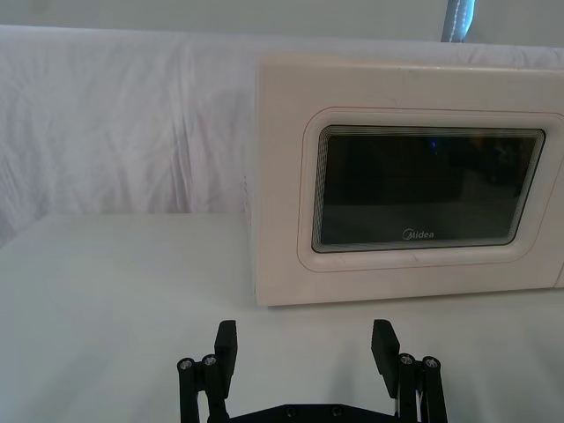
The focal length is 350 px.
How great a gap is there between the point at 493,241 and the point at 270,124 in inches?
11.02

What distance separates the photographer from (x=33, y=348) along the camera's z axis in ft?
1.03

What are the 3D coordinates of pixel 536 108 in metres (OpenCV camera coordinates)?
(0.231, -0.095, 0.318)

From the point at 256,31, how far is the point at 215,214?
1.586 ft

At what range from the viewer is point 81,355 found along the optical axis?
309 millimetres

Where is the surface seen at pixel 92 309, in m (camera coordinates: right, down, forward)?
(-0.205, 0.104, 0.368)

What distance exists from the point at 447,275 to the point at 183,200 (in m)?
0.49

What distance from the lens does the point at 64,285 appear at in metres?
0.41

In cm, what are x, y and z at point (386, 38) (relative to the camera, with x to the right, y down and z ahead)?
(25.0, -42.7, 85.1)

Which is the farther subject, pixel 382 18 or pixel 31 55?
pixel 382 18

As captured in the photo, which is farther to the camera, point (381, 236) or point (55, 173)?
point (55, 173)

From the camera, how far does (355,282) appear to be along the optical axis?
363 millimetres

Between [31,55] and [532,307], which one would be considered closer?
[532,307]

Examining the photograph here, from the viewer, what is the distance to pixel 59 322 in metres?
0.35

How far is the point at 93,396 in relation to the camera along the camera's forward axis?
0.27 m

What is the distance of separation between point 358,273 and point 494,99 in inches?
8.05

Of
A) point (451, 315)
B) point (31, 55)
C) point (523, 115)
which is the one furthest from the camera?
point (31, 55)

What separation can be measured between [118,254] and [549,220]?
1.732 ft

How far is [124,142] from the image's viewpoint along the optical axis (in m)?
0.63

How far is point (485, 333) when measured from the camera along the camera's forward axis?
1.138ft

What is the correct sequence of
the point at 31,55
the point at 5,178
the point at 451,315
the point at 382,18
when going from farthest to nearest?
the point at 382,18 → the point at 5,178 → the point at 31,55 → the point at 451,315

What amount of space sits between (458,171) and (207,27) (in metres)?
0.71

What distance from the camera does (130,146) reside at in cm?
63.7
